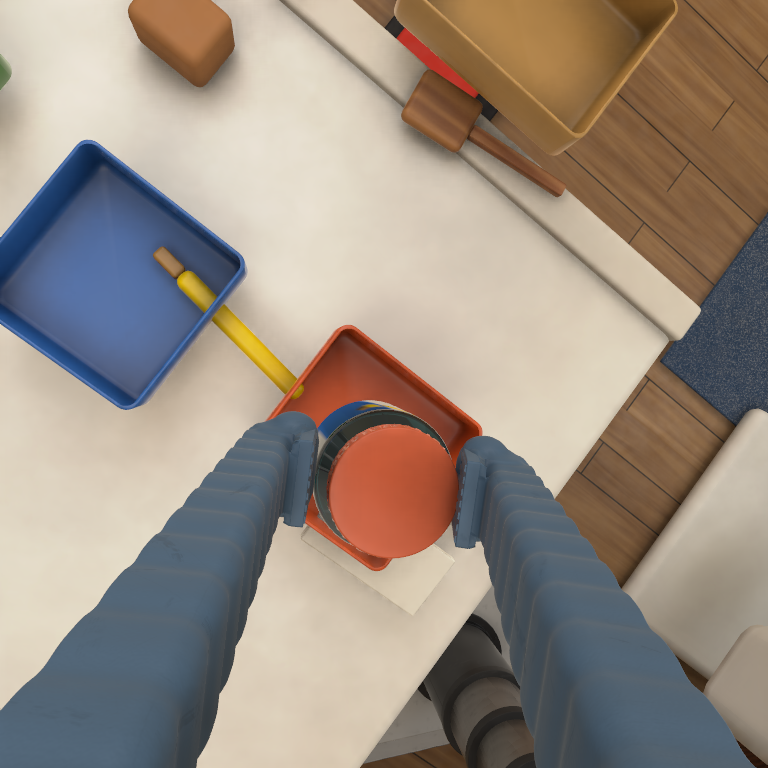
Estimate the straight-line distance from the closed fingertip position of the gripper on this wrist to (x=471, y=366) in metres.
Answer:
0.30

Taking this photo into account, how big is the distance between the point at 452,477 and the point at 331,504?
0.06 m

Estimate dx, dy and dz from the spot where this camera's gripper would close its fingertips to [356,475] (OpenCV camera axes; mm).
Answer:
(-12, -4, -23)

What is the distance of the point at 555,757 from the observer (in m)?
0.12

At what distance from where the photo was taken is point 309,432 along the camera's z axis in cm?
28.4

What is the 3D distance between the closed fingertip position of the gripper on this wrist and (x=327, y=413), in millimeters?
220

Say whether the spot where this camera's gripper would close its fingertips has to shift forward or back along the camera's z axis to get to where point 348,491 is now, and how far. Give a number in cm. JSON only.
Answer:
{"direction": "back", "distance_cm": 2.3}

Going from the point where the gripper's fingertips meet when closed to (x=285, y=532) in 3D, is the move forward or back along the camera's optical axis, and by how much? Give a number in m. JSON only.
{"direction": "forward", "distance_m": 0.261}

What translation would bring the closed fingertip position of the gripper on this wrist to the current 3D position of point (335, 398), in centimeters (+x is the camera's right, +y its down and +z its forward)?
(-4.0, -3.2, 21.5)

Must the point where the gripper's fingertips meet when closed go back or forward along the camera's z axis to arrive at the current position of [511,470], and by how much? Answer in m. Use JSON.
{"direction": "back", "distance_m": 0.027}

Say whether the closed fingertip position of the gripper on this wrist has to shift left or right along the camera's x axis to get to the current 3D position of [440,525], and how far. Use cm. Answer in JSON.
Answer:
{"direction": "right", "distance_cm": 2.5}

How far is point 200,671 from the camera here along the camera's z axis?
10.1 cm

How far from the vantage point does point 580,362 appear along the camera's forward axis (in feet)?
1.97

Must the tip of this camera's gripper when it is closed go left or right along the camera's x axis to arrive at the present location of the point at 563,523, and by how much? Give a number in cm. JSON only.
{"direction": "right", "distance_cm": 5.6}

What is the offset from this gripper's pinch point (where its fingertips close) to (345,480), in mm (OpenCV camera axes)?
(-17, -2, -23)

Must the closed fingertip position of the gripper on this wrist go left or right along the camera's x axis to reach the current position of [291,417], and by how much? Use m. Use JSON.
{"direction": "left", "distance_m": 0.043}

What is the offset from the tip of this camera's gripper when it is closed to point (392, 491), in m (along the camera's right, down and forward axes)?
(0.003, 0.004, -0.020)

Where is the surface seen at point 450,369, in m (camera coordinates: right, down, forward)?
(0.061, -0.013, 0.579)

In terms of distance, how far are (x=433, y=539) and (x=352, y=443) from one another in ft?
0.19

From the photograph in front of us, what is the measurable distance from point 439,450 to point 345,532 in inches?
2.17
